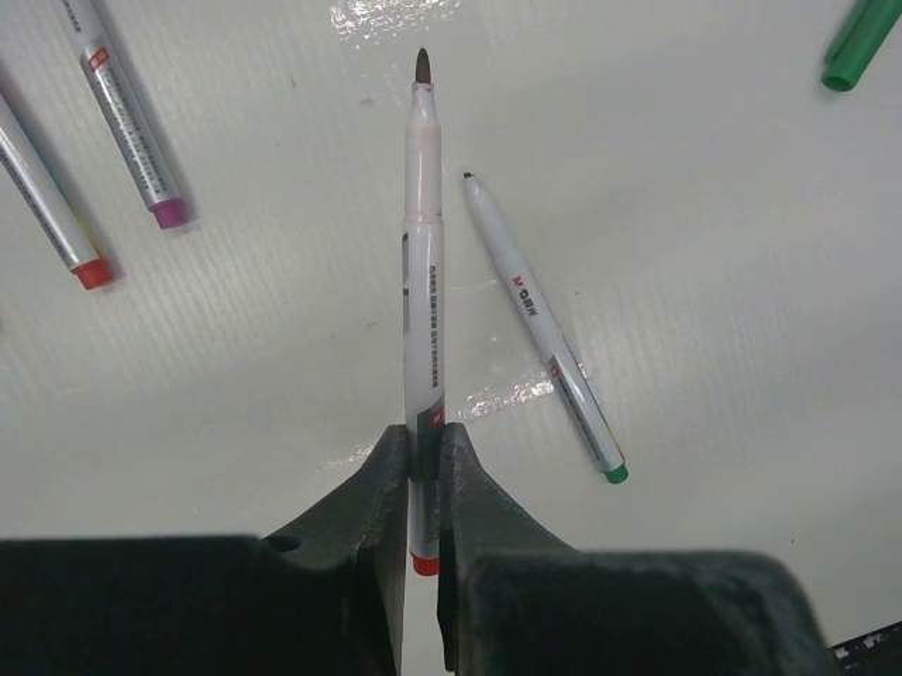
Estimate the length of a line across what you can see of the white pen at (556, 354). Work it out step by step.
True span ≈ 12.9 cm
Edges: (464, 173), (621, 481)
Apparent span = √((621 − 464)² + (481 − 173)²) = 346 px
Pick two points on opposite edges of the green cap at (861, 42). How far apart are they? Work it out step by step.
True span ≈ 1.5 cm
Edges: (841, 29), (875, 51)
Apparent span = √((875 − 841)² + (51 − 29)²) = 40 px
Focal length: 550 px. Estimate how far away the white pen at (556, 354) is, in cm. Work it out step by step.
Depth = focal length × true span ÷ apparent span = 550 × 12.9 ÷ 346 = 20.5 cm
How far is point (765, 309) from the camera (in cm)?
21.3
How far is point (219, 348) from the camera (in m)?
0.190
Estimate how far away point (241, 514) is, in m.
0.204
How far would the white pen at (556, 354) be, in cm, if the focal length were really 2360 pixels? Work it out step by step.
Depth = focal length × true span ÷ apparent span = 2360 × 12.9 ÷ 346 = 88.0 cm
